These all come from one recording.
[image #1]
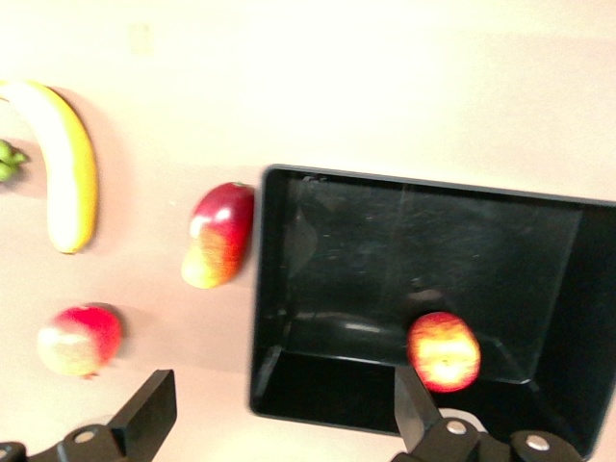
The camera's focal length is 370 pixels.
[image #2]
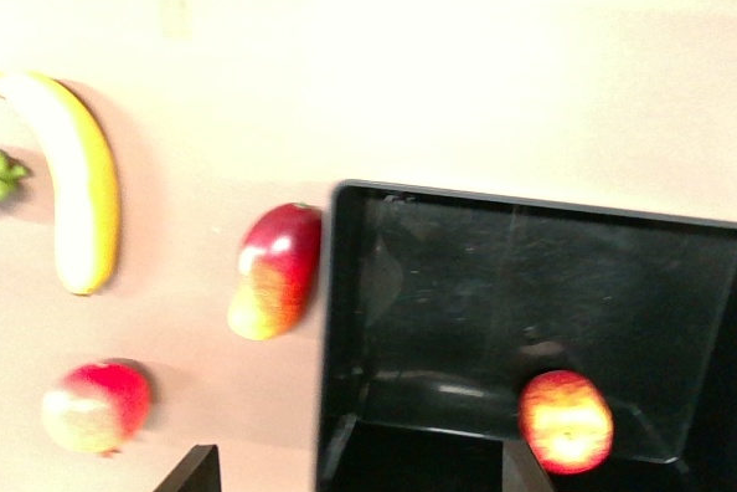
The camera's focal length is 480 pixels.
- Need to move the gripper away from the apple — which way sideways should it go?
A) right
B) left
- B)
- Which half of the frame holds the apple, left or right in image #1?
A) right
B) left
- A)
